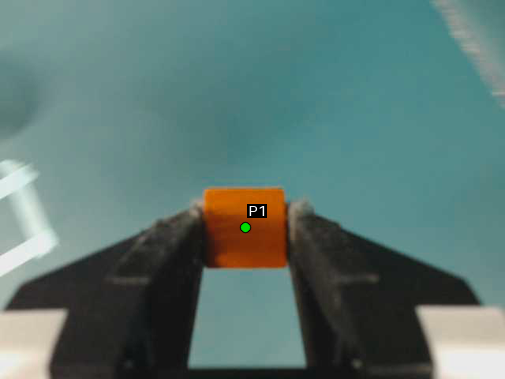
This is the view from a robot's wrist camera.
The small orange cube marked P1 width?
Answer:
about 2.2cm
